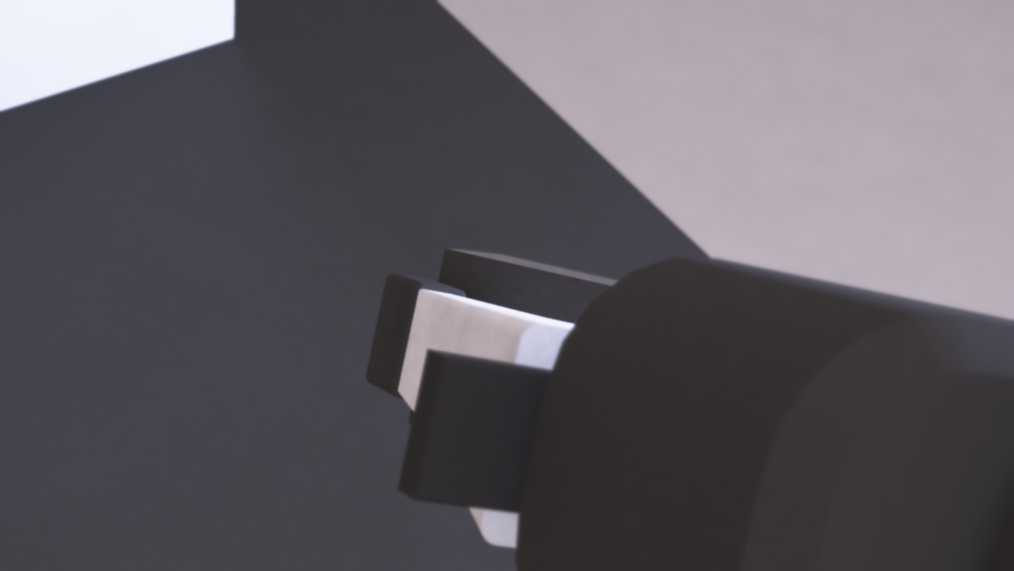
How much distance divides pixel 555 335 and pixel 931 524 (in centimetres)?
6.0

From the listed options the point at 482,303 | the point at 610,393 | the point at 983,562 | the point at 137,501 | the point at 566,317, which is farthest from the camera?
the point at 137,501

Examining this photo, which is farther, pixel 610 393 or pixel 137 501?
pixel 137 501

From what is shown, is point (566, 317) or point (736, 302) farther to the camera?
point (566, 317)

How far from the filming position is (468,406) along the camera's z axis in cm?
20.0

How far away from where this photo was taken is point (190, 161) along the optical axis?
82.1 cm

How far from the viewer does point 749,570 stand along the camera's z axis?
0.158 meters

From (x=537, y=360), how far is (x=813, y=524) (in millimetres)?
58

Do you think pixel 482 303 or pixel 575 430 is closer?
pixel 575 430

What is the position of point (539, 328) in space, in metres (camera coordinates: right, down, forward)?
(0.004, 0.005, 0.208)

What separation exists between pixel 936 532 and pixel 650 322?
0.039 meters

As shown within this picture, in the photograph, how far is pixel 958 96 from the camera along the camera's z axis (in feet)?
7.631

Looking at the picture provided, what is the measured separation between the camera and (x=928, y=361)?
6.29 inches

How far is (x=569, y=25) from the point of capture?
2.335m

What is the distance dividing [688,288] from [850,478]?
3.7 centimetres

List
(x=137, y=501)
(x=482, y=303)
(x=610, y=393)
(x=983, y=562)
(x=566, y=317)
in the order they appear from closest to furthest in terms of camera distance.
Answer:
(x=983, y=562)
(x=610, y=393)
(x=482, y=303)
(x=566, y=317)
(x=137, y=501)

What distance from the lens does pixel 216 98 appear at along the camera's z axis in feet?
2.804

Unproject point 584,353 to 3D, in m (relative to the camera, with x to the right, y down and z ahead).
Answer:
(0.008, 0.007, 0.193)

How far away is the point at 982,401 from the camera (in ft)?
0.529

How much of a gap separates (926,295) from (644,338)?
1.918m

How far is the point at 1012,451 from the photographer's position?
163 millimetres

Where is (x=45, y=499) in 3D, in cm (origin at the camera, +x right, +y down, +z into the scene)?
(-17.0, 7.9, 67.7)

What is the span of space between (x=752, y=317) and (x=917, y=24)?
7.678 ft
